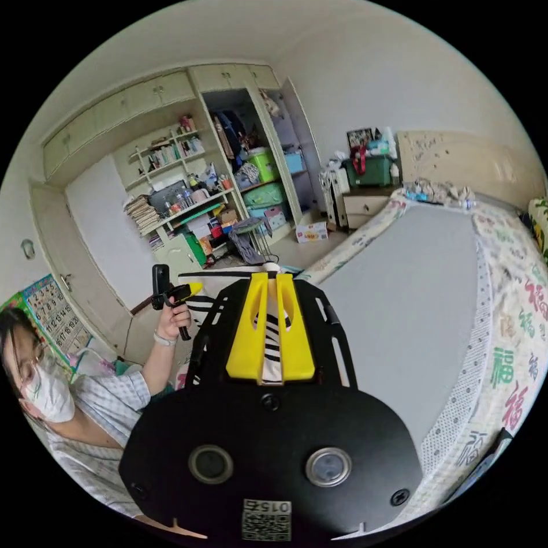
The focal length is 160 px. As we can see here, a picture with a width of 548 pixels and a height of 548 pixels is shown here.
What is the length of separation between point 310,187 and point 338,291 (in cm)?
297.9

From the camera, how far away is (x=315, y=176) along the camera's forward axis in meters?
2.629

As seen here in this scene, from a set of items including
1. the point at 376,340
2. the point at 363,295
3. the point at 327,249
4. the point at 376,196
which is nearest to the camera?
the point at 376,340

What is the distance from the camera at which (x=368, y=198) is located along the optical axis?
1.592 m

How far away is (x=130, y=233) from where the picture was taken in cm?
200.6

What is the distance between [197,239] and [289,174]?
5.826ft

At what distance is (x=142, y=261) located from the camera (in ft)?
7.429

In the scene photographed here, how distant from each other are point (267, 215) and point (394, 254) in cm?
230.6

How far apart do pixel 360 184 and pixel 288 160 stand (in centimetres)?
132.0

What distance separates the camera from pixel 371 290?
1.600 feet

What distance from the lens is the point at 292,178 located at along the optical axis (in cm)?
279.5

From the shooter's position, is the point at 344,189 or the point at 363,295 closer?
the point at 363,295

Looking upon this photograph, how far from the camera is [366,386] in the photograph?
266mm

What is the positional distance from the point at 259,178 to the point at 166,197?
4.740 feet

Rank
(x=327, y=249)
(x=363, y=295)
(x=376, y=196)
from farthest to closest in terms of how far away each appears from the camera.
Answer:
1. (x=327, y=249)
2. (x=376, y=196)
3. (x=363, y=295)

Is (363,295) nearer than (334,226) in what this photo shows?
Yes

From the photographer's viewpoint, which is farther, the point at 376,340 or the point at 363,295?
the point at 363,295

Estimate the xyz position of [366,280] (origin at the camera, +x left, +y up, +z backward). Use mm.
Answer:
(-335, -21, -535)

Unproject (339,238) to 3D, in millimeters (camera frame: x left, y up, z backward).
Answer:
(-912, 489, -2135)

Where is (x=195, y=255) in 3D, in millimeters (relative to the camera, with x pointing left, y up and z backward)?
(1158, 277, -2246)

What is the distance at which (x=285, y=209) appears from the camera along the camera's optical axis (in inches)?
109.62

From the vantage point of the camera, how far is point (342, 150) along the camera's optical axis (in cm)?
190.3

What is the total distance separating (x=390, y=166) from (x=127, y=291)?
4.417 m
